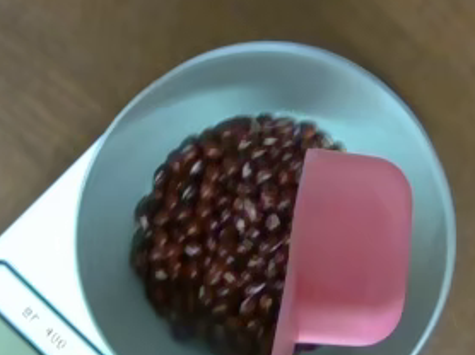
The true length of the pink scoop, not its pixel size, is 4.1 cm.
The pink scoop is approximately 2.6 cm in width.
